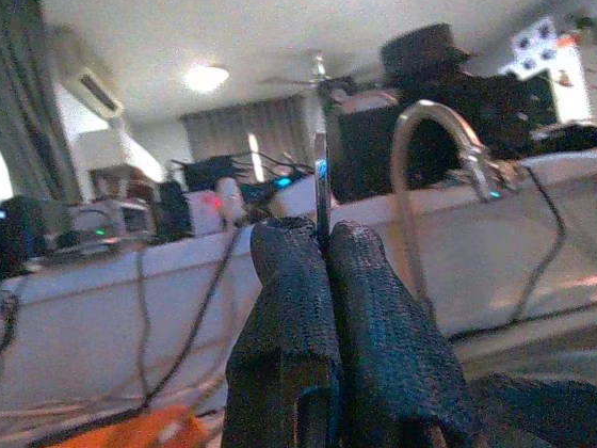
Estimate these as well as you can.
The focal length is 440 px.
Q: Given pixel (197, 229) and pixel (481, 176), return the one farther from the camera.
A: pixel (197, 229)
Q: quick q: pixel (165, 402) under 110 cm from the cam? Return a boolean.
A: True
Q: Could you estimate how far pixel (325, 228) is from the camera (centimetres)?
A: 10.9
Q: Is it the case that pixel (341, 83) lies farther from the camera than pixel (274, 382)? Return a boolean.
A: True
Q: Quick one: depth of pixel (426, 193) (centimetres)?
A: 58.8
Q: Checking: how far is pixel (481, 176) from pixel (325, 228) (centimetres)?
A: 30.7
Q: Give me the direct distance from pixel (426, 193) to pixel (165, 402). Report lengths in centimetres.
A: 43.8
